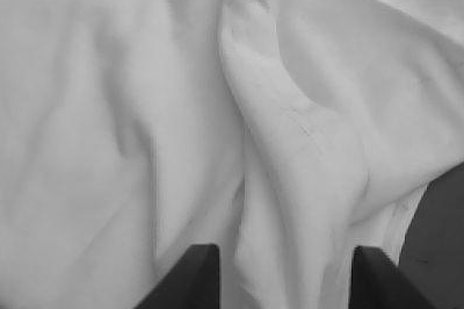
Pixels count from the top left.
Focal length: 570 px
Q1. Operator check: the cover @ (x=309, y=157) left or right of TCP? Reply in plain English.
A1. Pretty sure it's right.

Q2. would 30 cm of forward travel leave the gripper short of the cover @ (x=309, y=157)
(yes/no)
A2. no

